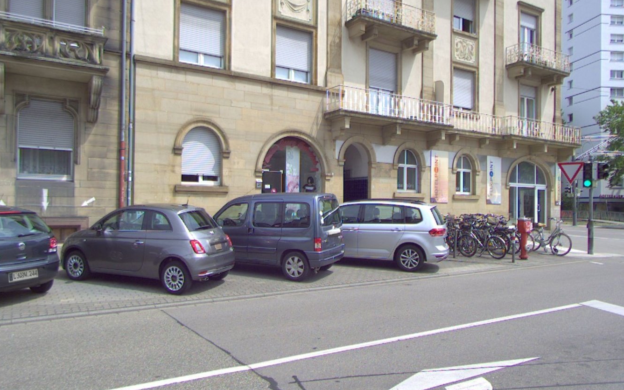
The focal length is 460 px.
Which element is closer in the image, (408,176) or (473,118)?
(408,176)

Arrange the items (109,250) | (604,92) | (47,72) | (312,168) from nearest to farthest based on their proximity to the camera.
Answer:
(109,250) < (47,72) < (312,168) < (604,92)

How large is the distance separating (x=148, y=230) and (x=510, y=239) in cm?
1015

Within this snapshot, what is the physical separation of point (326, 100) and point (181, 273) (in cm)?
1082

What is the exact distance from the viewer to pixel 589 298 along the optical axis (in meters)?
7.96

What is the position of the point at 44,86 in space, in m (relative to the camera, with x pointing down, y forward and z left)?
(-2.83, 12.03, 7.28)

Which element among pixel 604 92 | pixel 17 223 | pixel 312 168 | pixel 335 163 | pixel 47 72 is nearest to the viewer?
pixel 17 223

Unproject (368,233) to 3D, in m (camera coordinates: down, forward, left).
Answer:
(0.91, 11.43, -1.36)

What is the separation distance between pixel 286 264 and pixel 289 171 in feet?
25.3

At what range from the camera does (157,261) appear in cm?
812

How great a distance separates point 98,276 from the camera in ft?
28.7

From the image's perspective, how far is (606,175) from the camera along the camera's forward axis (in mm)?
70894

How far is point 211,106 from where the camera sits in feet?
48.4

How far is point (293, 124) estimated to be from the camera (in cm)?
1660

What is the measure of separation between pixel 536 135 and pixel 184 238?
20683 millimetres

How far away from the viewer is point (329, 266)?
1097cm

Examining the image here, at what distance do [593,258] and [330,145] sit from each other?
903 cm

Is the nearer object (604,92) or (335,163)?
(335,163)

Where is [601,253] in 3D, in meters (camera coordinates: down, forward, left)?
(1.81, 15.56, -9.34)

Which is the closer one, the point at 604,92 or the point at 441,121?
the point at 441,121

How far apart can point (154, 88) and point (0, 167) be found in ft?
15.4

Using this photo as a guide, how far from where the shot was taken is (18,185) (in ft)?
38.3

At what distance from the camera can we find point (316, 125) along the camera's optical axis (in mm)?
17177
